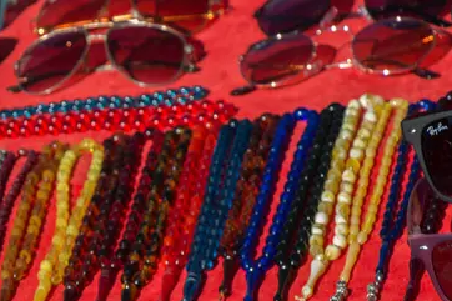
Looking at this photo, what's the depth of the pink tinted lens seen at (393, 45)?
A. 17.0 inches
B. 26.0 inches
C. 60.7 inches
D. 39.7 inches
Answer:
D.
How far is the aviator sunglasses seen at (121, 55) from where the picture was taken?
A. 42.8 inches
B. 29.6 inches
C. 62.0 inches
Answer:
A.
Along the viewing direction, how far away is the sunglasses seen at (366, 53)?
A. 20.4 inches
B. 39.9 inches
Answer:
B.
